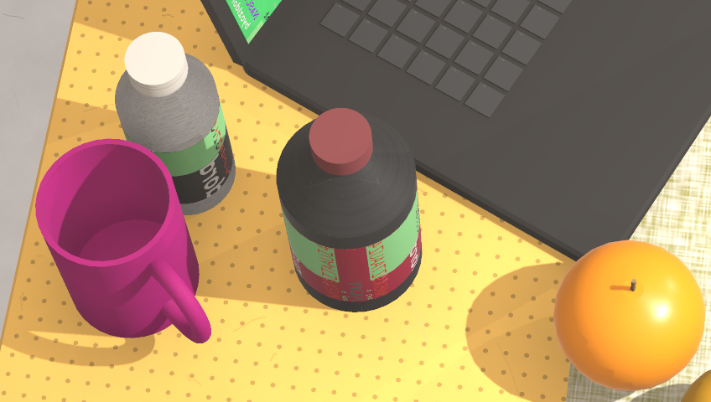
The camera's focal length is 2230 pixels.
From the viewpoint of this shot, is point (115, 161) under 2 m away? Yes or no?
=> Yes.
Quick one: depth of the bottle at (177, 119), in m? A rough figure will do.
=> Around 1.12 m.
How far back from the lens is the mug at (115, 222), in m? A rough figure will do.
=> Around 1.21 m.
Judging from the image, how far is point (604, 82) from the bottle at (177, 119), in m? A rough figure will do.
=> Around 0.25 m.
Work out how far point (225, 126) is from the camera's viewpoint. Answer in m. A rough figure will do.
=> Around 1.17 m.
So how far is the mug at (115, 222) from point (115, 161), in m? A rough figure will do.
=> Around 0.07 m.
